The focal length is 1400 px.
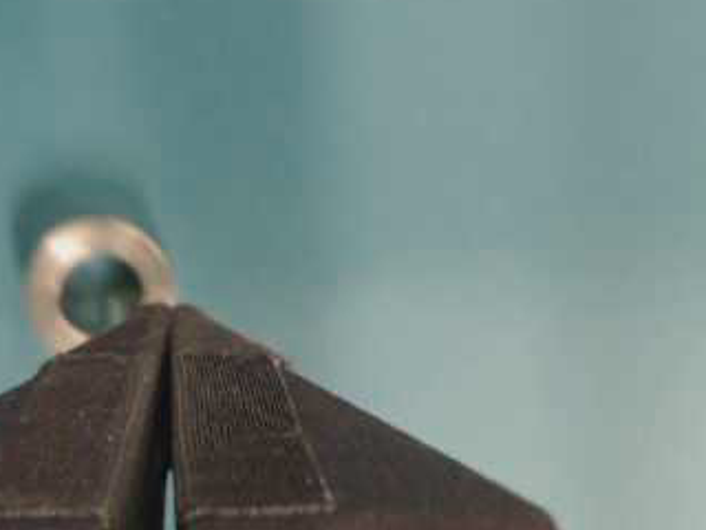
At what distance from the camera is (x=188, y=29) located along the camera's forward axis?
24.9 cm

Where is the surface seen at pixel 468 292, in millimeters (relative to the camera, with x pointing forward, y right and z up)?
(262, 21, -5)

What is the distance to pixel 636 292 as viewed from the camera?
266 millimetres

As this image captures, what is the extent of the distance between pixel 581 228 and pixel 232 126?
6.7 cm

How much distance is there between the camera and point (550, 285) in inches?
10.38

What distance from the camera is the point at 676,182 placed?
265mm

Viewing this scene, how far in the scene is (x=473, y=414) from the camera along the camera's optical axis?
26.6 centimetres

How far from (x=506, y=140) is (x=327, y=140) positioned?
3.3 centimetres

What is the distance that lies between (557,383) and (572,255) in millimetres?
24

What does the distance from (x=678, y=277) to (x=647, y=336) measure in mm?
12

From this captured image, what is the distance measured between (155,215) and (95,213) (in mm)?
11

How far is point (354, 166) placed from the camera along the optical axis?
25.6 centimetres

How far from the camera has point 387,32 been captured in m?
0.254

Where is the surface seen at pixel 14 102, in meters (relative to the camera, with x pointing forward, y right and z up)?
(0.247, -0.060, 0.029)

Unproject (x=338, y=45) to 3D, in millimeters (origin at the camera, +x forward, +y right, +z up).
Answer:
(253, -3, 39)

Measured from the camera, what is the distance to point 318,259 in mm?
258

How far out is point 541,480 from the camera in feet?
0.882

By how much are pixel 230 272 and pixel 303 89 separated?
3.6cm
